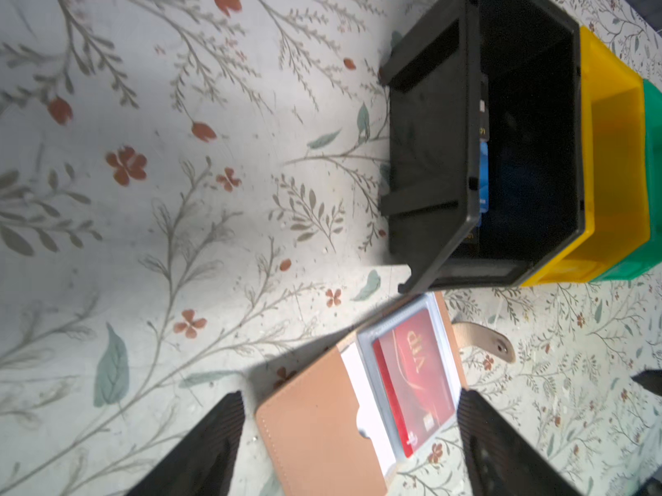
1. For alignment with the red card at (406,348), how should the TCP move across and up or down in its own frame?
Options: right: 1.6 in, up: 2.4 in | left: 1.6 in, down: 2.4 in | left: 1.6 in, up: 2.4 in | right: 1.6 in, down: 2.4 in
right: 1.6 in, down: 2.4 in
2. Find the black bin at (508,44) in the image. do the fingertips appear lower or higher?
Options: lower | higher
lower
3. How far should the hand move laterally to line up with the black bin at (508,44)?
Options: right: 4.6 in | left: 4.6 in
right: 4.6 in
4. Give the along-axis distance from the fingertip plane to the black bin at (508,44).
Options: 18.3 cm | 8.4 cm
18.3 cm
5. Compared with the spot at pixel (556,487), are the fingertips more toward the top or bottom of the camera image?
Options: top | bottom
top
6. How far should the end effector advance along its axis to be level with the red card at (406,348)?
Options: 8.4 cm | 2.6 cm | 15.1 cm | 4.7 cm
8.4 cm
